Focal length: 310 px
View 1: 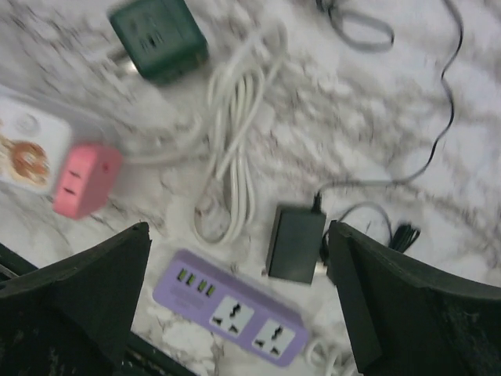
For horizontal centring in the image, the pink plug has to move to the right.
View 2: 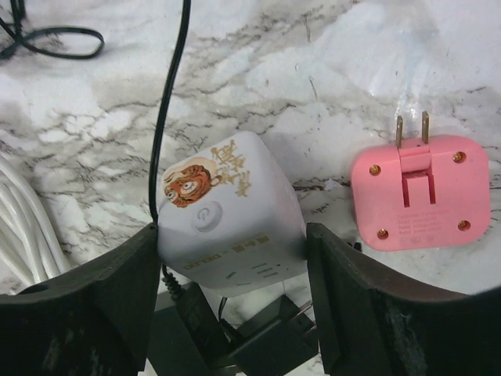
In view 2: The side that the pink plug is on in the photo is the right.
